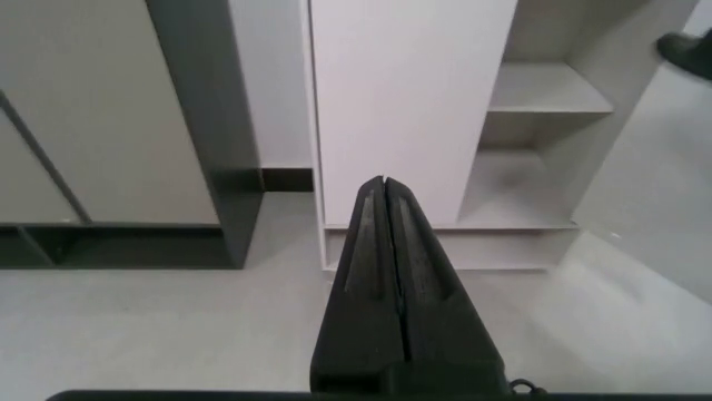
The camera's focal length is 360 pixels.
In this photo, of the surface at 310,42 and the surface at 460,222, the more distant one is the surface at 460,222.
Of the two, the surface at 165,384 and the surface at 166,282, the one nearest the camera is the surface at 165,384.
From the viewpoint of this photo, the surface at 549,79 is 63.4 cm away.
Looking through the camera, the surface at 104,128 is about 51.9 cm away.
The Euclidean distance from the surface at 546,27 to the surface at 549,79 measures 11.7 cm.
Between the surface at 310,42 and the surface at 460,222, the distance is 40.0 cm.
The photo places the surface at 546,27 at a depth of 66.9 cm.
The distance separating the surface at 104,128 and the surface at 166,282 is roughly 33.0 cm.
